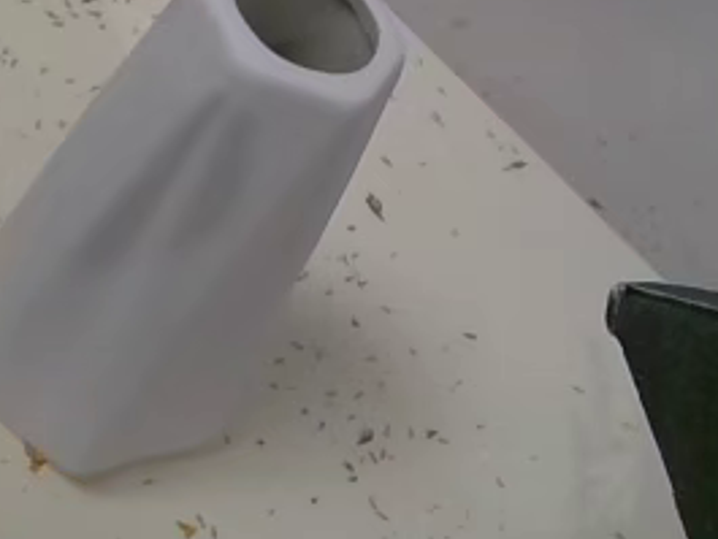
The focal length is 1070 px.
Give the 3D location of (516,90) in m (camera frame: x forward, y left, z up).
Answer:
(0.452, -0.064, 0.075)

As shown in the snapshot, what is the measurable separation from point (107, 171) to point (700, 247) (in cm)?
30.6

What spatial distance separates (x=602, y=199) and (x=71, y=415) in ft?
0.85

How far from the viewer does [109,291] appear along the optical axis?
0.727 feet

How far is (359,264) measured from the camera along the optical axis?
36.2 cm

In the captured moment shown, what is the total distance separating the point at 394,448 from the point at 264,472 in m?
0.04

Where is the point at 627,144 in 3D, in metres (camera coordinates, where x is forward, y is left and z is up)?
(0.468, -0.111, 0.053)

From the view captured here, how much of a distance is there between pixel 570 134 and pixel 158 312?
0.27 metres

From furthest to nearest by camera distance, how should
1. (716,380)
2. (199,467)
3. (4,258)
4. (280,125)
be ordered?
(199,467), (4,258), (280,125), (716,380)

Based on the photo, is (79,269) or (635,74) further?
(635,74)

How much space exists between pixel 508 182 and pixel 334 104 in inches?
9.60

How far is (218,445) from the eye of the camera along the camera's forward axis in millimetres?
301

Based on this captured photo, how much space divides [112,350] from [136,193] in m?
0.04

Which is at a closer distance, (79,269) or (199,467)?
(79,269)

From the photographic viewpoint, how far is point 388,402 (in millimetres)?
339

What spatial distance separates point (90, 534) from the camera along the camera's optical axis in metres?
0.27

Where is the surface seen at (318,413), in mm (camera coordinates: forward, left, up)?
(323, 13, -42)

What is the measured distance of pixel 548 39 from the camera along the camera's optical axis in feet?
1.58

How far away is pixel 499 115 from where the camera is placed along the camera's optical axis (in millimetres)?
439

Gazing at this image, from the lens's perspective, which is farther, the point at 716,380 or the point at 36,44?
the point at 36,44

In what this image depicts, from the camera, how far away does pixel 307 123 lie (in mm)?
185

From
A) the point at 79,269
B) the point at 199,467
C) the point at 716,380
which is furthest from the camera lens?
the point at 199,467

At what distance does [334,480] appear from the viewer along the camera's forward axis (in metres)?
0.31
